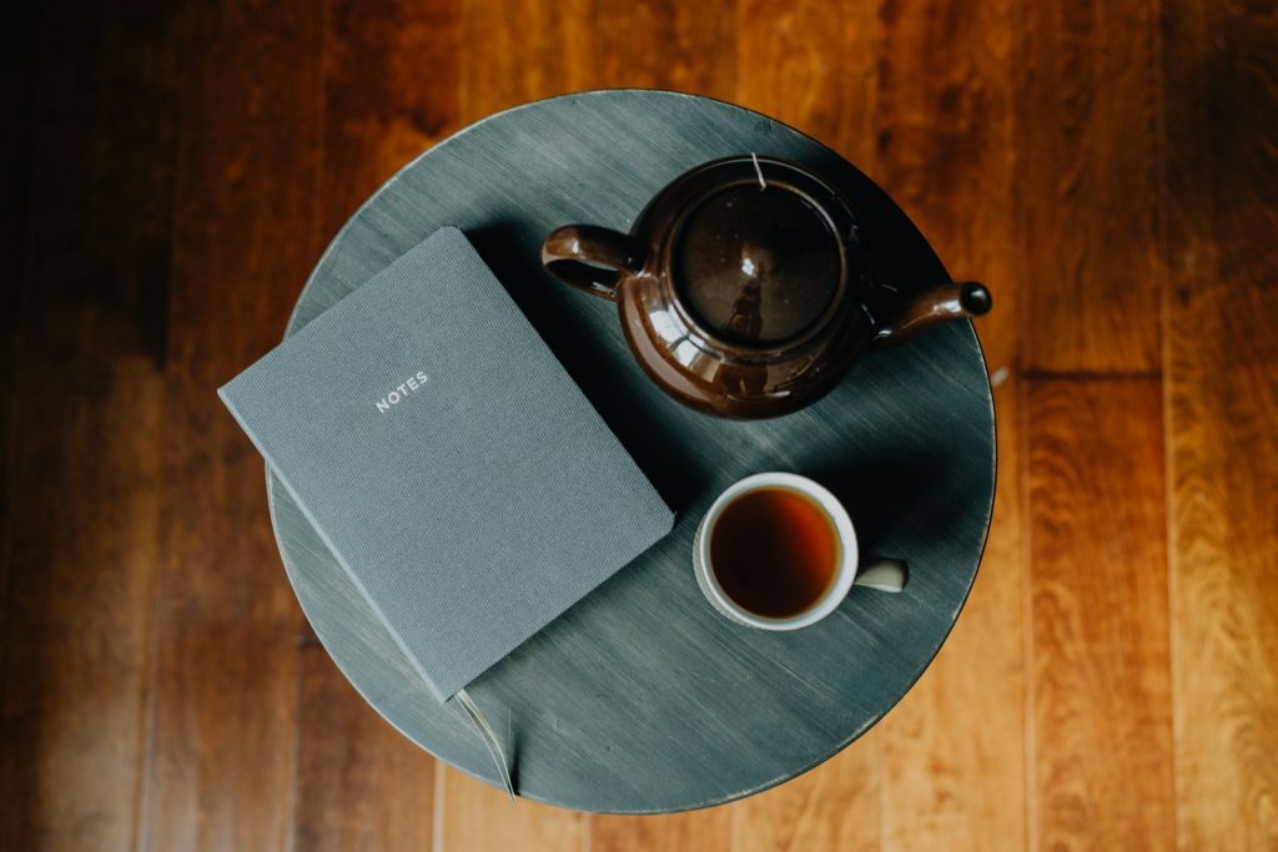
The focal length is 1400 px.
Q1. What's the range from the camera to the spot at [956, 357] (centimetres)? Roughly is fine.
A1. 82

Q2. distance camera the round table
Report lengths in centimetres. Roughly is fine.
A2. 80

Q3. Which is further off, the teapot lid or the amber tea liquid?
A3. amber tea liquid

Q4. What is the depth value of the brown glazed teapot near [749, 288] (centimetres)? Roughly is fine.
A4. 67

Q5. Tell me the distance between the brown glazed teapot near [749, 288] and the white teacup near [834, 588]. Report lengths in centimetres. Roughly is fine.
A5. 18

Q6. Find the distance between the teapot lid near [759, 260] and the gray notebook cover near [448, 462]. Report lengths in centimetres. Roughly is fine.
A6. 21

